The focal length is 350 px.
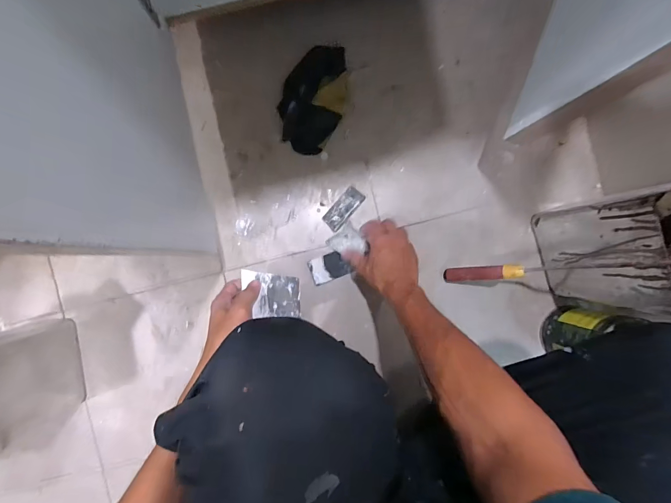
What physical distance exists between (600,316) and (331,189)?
0.472 metres

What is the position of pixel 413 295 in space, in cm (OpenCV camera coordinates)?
(10.0, 5.9, 47.4)

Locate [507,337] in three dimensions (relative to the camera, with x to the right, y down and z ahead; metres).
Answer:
(0.305, 0.156, 0.658)

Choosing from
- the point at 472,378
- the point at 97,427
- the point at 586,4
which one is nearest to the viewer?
the point at 472,378

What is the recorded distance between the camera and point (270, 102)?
0.607 metres

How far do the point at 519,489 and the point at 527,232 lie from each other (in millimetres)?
501

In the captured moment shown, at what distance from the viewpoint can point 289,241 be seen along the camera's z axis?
626 mm

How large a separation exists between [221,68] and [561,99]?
0.504 meters

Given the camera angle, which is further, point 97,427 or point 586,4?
point 97,427

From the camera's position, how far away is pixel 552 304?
2.187 feet

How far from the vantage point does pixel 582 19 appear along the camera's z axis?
1.543ft

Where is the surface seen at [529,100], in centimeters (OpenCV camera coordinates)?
(27.0, -21.3, 52.3)

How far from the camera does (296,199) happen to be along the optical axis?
63.1cm

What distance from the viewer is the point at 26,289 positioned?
0.575m

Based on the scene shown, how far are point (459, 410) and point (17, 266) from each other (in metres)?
0.710

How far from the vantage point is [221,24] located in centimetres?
56.7

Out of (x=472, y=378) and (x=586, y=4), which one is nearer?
(x=472, y=378)

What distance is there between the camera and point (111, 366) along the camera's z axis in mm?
623

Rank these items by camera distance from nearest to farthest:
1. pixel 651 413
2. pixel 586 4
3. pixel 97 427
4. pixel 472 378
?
1. pixel 651 413
2. pixel 472 378
3. pixel 586 4
4. pixel 97 427

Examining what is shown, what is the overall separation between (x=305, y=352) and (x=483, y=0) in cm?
72.7

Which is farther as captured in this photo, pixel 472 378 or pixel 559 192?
pixel 559 192

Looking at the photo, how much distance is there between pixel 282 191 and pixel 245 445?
49.7cm

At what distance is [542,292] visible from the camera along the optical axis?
0.673 m
